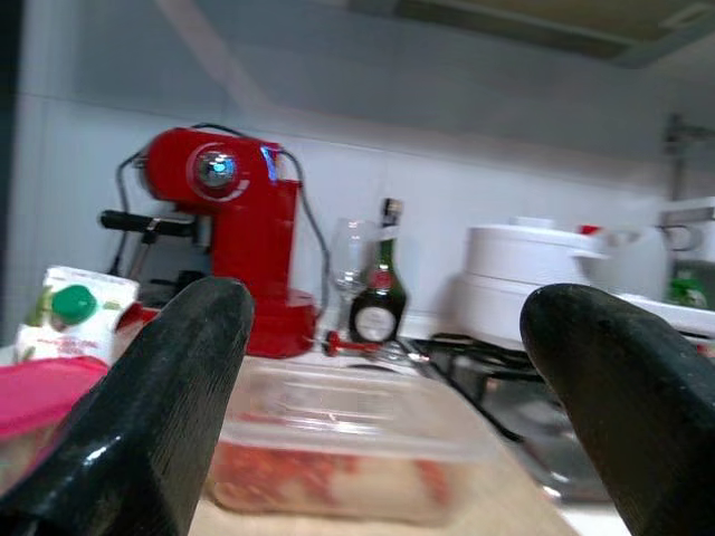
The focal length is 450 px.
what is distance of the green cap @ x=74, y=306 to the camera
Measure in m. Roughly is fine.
Looks like 0.34 m.
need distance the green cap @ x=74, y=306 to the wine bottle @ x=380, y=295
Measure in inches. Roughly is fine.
About 18 in apart.
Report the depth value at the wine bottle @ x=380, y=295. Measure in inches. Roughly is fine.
Maybe 28 in.
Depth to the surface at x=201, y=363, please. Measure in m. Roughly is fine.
Roughly 0.07 m from the viewpoint.
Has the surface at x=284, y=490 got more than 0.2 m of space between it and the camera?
Yes
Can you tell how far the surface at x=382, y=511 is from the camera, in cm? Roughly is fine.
Depth: 27 cm.
